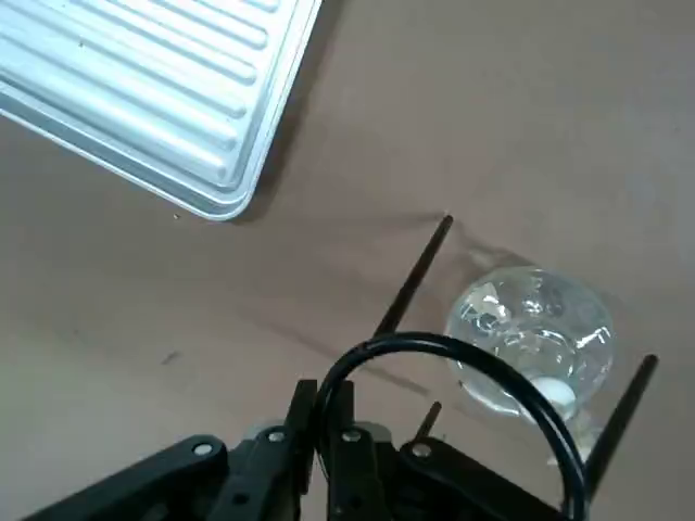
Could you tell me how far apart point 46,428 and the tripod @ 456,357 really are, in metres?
0.411
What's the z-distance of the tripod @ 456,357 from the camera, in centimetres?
12.3
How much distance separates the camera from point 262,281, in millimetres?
280
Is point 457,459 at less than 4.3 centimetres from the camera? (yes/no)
no
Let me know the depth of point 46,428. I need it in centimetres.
37.4
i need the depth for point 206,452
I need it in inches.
4.0
